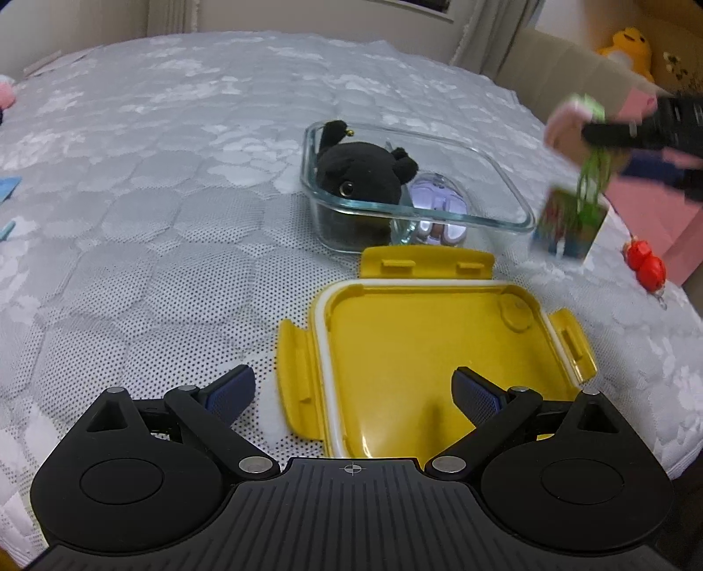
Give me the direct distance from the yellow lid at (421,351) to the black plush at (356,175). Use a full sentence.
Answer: Going straight from the yellow lid at (421,351) to the black plush at (356,175) covers 12.4 centimeters.
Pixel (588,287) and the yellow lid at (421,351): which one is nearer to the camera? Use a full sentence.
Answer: Of pixel (588,287) and the yellow lid at (421,351), the shallower in depth is the yellow lid at (421,351).
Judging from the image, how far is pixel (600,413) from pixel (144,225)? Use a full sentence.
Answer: The distance from pixel (600,413) to pixel (144,225) is 29.4 centimeters.
